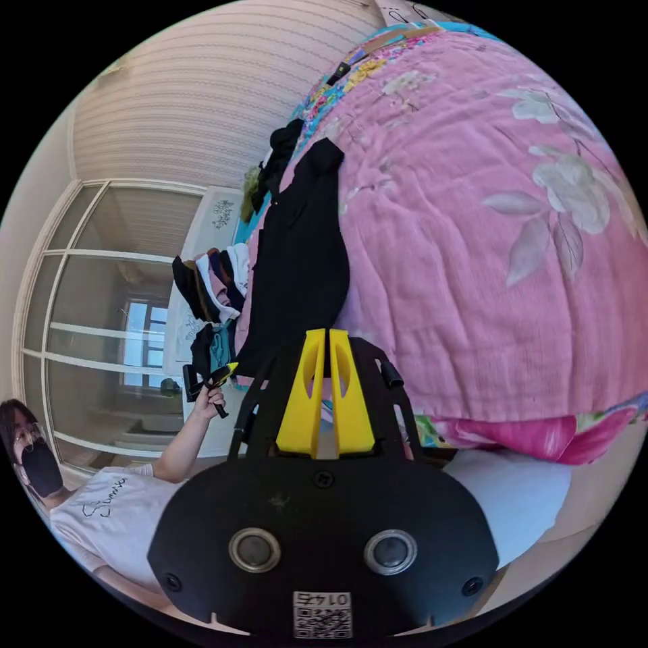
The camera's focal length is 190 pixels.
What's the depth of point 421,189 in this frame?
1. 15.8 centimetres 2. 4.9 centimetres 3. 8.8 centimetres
1
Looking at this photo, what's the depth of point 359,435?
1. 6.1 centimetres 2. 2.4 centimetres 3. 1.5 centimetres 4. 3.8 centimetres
1
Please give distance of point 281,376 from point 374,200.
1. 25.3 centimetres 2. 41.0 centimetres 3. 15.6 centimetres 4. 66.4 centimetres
1
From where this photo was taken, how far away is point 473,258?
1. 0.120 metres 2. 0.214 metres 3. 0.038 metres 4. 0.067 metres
1
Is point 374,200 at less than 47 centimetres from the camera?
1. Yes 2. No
1
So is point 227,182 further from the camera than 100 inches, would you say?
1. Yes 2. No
2
